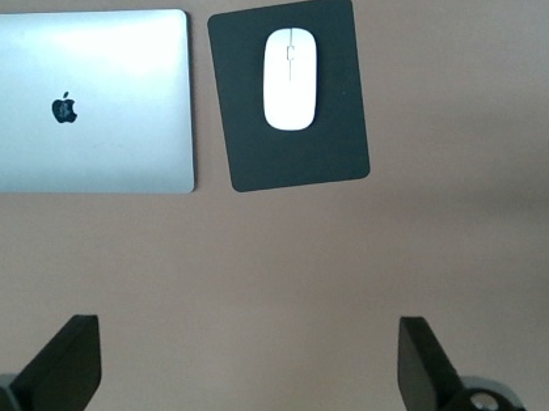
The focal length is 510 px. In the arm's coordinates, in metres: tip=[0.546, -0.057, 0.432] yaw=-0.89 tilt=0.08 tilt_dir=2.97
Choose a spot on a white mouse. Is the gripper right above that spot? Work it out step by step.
White mouse: pixel (290, 87)
Where the gripper would land: (295, 151)
Error right in the image ≈ -0.004 m
Error up in the image ≈ 0.074 m
Image right, in the arm's axes = (cos(yaw), sin(yaw)) = (cos(-0.89), sin(-0.89)) = (0.629, -0.777)
Image up, in the arm's axes = (-sin(yaw), cos(yaw)) = (0.777, 0.629)
Move = error right * image right + error up * image up = -0.004 * (0.629, -0.777) + 0.074 * (0.777, 0.629) = (0.055, 0.050) m
Target = tip + move = (0.546, -0.057) + (0.055, 0.050) = (0.601, -0.007) m
Distance to move = sqrt(0.055^2 + 0.050^2) = 0.074 m
Lined up (within 0.02 m)? 0.074 >= 0.02, so no
